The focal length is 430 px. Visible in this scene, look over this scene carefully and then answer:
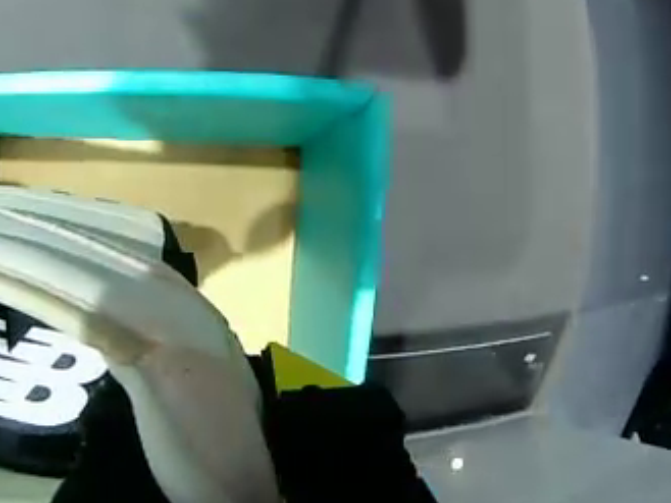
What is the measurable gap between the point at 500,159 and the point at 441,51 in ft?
0.315

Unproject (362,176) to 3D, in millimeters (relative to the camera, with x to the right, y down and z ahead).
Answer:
(10, -27, 157)

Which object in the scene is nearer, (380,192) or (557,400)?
(380,192)

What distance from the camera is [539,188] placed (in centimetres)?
33.8

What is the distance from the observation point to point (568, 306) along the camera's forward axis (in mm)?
379

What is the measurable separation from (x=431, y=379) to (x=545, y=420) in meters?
0.184

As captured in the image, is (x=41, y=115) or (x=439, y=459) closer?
(x=41, y=115)

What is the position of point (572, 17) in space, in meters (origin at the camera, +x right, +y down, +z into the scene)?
(0.232, -0.202, 0.315)

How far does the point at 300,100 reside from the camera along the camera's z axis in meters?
0.140

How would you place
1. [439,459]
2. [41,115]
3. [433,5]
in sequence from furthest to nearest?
[439,459]
[433,5]
[41,115]

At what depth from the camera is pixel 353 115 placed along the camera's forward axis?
0.163m

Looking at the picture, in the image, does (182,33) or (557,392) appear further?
(557,392)

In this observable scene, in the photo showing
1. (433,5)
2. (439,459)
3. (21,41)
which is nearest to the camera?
(21,41)

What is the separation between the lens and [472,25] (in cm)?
29.2

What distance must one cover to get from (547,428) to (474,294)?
225 millimetres

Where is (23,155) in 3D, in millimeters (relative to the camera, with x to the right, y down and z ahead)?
(-206, -58, 227)

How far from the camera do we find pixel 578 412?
1.410ft

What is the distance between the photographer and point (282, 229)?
0.283 metres

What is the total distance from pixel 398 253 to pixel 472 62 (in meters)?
0.156

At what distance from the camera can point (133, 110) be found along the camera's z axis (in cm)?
15.7

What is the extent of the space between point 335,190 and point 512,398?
1.043 ft

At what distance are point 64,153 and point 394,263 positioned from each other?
0.800 ft

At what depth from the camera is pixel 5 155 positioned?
8.79 inches
